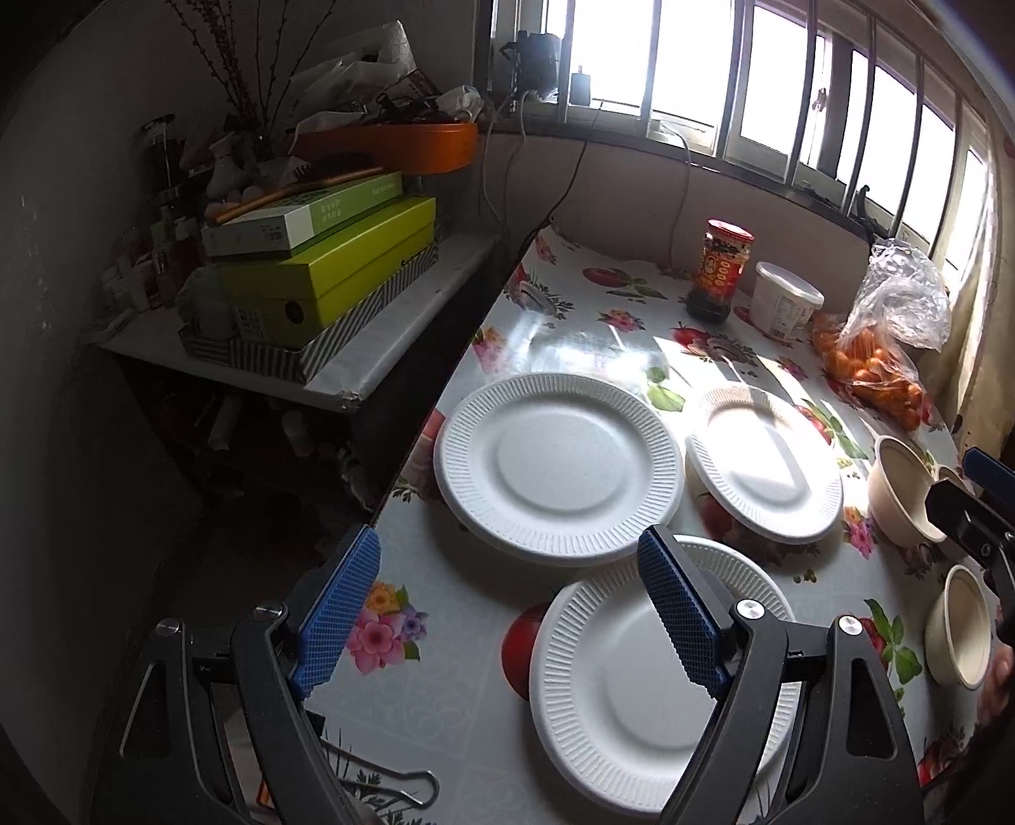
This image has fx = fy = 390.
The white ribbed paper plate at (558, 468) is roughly 6.8 inches across.
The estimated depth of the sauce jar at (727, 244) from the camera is 15.5 inches.
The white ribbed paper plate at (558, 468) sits 10.9 inches from the camera.
